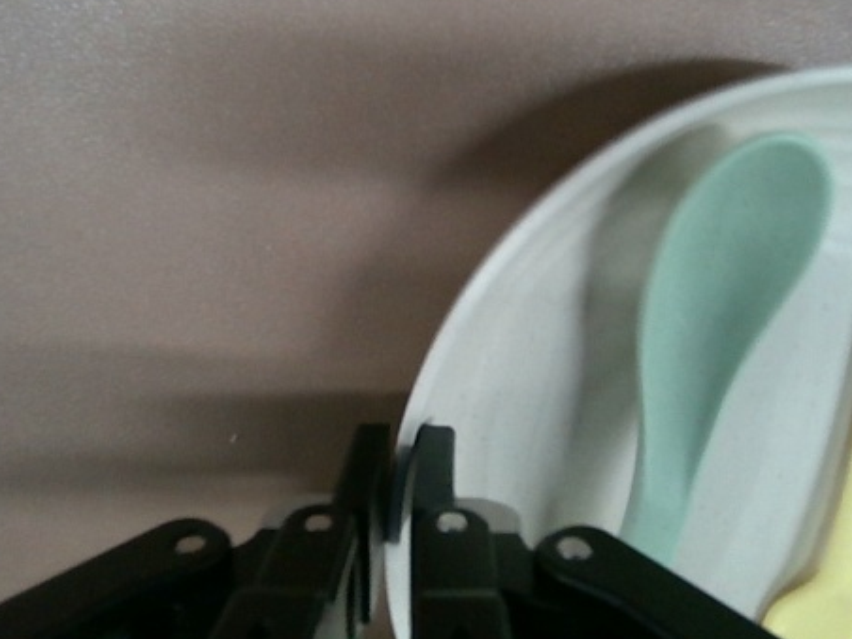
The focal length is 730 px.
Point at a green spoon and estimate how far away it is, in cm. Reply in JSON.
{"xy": [741, 236], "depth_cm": 15.1}
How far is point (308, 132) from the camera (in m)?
0.15
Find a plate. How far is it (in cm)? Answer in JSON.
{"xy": [528, 368], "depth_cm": 16.3}
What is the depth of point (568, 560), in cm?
10.8
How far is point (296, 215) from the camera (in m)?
0.16
